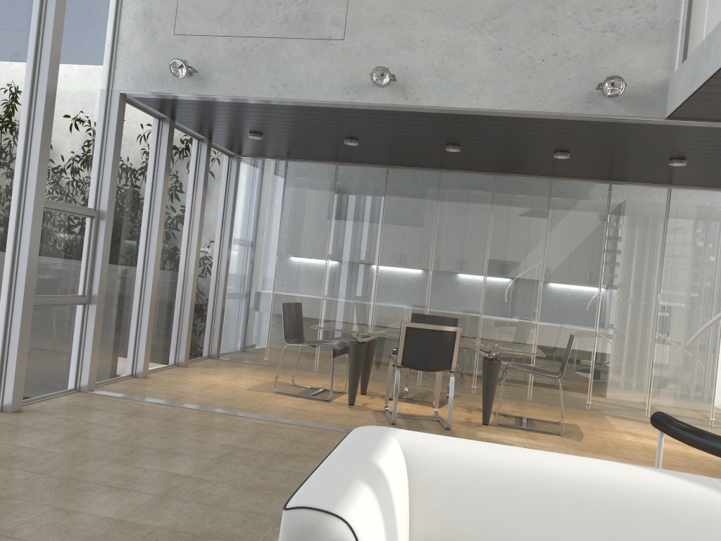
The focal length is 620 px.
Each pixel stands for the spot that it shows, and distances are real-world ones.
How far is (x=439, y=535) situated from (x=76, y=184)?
14.6ft

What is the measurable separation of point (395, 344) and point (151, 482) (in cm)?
458

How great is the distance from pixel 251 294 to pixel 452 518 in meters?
6.30

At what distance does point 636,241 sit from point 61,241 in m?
6.08

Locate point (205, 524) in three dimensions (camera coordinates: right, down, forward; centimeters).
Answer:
(-76, 123, 304)

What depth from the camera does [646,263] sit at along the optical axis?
7275 millimetres

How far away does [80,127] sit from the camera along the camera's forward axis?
17.3ft

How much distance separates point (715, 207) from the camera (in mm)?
7123

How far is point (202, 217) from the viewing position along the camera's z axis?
7.41m

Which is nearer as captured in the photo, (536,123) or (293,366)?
(536,123)

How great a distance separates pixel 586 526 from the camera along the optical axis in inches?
81.2

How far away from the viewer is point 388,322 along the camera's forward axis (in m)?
7.81

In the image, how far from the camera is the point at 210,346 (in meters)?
8.23

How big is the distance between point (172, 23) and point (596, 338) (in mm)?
5618

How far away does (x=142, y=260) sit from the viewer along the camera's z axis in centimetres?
643

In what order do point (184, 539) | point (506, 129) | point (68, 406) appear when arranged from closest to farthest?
point (184, 539) → point (68, 406) → point (506, 129)

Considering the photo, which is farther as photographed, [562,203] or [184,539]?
[562,203]

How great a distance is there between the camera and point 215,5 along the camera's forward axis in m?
5.41

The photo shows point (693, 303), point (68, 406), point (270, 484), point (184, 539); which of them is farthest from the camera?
point (693, 303)

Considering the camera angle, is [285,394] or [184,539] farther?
[285,394]

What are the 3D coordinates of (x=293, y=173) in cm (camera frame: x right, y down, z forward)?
(-86, -125, 809)

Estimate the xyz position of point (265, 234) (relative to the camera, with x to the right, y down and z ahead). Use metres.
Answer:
(-1.25, -0.46, 8.15)

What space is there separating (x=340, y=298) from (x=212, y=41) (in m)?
3.60
